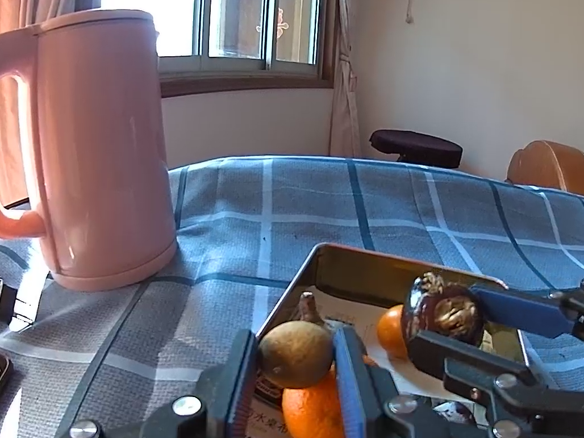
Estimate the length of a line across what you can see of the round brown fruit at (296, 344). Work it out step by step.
Actual size ≈ 2.4 cm
Edge pixels: (296, 321), (296, 388)
Size in pixels = 388 - 321 = 67 px
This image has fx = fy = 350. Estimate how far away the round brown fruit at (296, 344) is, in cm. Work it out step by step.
Distance from the camera = focal length × actual size / size in pixels = 350 × 2.4 / 67 = 12.5 cm
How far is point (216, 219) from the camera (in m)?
0.37
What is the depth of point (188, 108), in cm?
121.0
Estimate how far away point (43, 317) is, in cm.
22.2
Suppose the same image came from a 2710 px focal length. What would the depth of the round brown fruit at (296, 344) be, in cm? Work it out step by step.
Distance from the camera = focal length × actual size / size in pixels = 2710 × 2.4 / 67 = 97.1 cm
